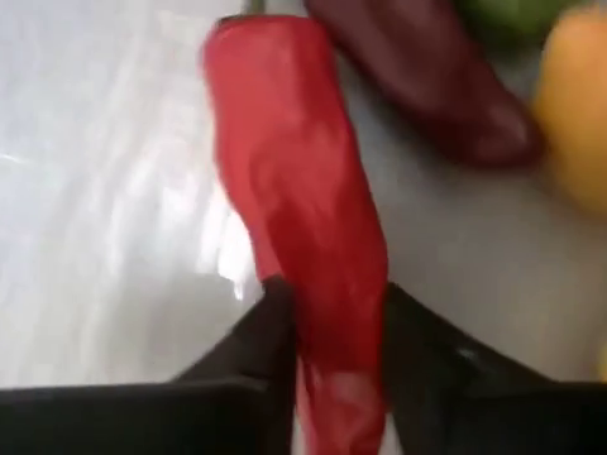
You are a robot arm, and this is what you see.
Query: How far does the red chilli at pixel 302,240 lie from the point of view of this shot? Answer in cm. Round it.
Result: Roughly 10 centimeters
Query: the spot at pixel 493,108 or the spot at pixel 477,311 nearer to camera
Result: The spot at pixel 493,108
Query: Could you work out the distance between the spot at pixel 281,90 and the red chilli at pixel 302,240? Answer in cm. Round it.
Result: Roughly 4 centimeters
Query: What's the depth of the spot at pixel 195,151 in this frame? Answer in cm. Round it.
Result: Roughly 14 centimeters
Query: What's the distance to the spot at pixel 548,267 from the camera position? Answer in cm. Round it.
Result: Roughly 13 centimeters
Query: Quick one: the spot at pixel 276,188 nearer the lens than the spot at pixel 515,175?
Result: Yes
